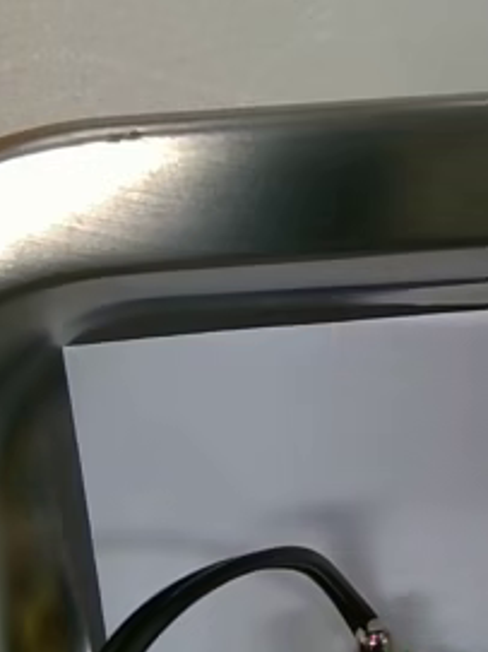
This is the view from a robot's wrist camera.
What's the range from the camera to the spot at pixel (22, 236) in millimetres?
about 77 millimeters

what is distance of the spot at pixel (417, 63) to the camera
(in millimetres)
about 104 millimeters

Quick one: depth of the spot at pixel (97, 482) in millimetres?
about 108 millimeters

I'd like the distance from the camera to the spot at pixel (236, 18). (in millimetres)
about 104 millimeters

